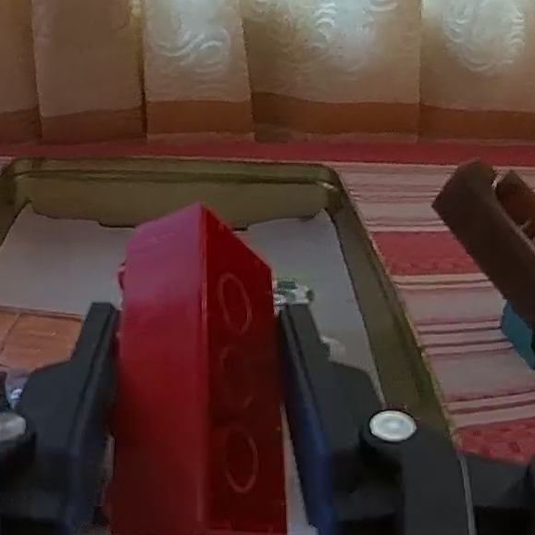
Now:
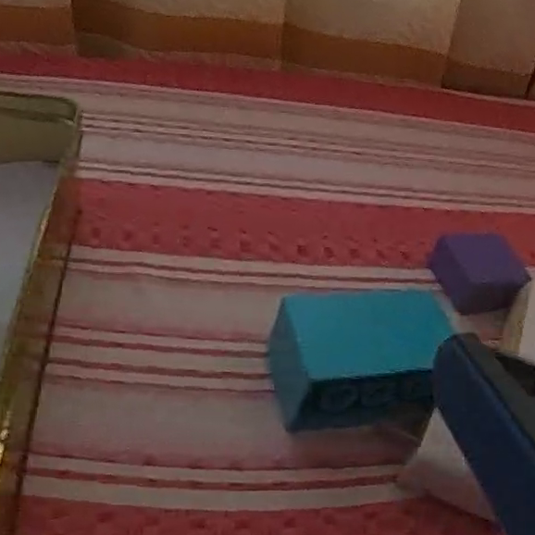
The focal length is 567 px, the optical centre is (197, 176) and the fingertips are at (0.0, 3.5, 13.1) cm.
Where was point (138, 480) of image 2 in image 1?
[459, 410]
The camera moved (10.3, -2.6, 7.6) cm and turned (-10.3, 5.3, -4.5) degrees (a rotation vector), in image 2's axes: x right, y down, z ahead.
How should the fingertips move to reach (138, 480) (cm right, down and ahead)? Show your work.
Same point in image 1: (459, 410)
Lens distortion: too large to triangulate
Estimated depth ≈ 15.9 cm
Right of the camera ≈ -1.9 cm
Down from the camera ≈ 9.5 cm
Offset = (right, down, depth) - fingertips = (-1.9, 9.5, 15.9) - (0.0, 3.5, 13.1) = (-1.9, 6.0, 2.8) cm
Is that point where the fingertips would close? no
